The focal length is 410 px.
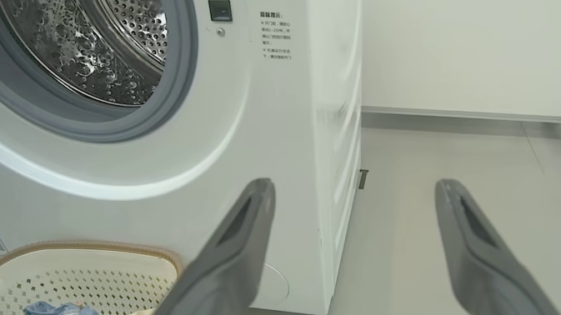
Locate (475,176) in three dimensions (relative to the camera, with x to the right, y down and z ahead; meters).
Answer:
(0.451, 0.042, 0.902)

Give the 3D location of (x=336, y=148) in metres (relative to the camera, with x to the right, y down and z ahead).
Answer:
(0.076, -0.012, 0.563)

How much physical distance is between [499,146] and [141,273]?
89.5cm

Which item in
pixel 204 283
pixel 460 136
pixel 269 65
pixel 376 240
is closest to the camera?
pixel 204 283

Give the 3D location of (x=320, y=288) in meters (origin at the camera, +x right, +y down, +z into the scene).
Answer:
(0.053, 0.181, 0.550)

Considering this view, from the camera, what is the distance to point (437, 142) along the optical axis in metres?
1.058

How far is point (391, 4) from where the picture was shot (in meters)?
0.945

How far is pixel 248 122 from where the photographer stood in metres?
0.440

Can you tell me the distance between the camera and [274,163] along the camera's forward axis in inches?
18.02

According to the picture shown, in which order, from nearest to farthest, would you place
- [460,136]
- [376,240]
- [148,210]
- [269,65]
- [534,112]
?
1. [269,65]
2. [148,210]
3. [376,240]
4. [534,112]
5. [460,136]

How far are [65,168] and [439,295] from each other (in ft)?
1.866

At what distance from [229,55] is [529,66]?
827 millimetres

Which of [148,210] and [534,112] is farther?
[534,112]

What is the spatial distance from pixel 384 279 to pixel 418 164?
395mm

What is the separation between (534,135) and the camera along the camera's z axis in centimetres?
104.4

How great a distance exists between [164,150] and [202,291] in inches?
17.80

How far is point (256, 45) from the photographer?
1.303ft

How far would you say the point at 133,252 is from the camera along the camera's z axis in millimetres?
576

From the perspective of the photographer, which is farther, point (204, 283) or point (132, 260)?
point (132, 260)

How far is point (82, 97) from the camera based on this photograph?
1.962 ft

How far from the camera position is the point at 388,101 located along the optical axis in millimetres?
1063

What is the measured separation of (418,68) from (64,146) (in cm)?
78.6

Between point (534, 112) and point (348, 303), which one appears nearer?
point (348, 303)
